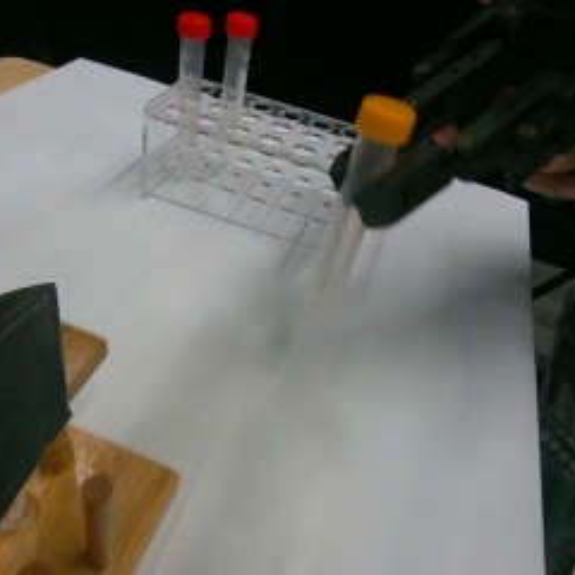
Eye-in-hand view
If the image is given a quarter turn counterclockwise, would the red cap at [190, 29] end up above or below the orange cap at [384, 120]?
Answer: below
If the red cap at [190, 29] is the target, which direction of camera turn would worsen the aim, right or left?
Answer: right
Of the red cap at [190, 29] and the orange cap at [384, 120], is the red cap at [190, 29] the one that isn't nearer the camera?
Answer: yes
